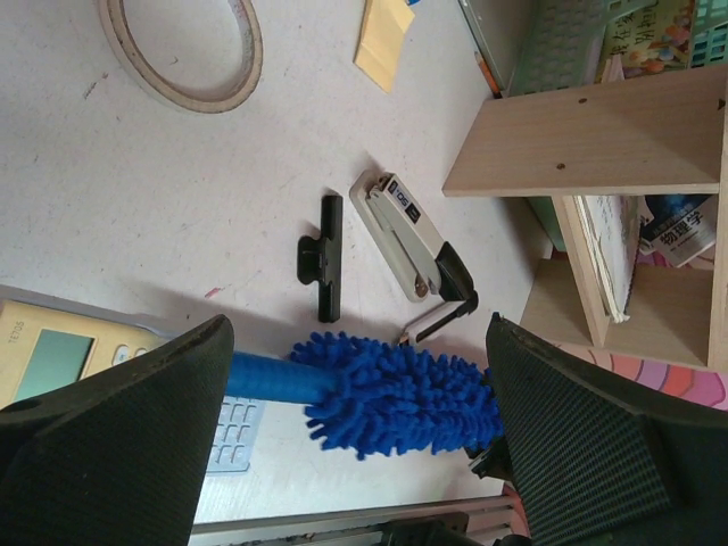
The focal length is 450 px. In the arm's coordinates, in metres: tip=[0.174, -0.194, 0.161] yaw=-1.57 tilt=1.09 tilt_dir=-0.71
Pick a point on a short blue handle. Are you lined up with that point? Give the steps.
Short blue handle: pixel (258, 378)
Where the gripper would land, going straight down: (142, 281)
Offset right in the picture ≈ 0.036 m
Offset up in the picture ≈ -0.054 m
Picture right, in the arm's axes = (cos(yaw), sin(yaw)) = (cos(-1.57), sin(-1.57)) = (0.001, -1.000)
Picture up, in the arm's axes = (-sin(yaw), cos(yaw)) = (1.000, 0.001)
Move = offset right × picture right + offset up × picture up = 0.036 × (0.001, -1.000) + (-0.054) × (1.000, 0.001) = (-0.054, -0.036) m
Target = tip + move = (0.174, -0.194) + (-0.054, -0.036) = (0.120, -0.230) m
Length of the move = √((-0.054)² + (-0.036)²) = 0.065 m
Lined up (within 0.02 m)? 0.065 ≥ 0.02, so no
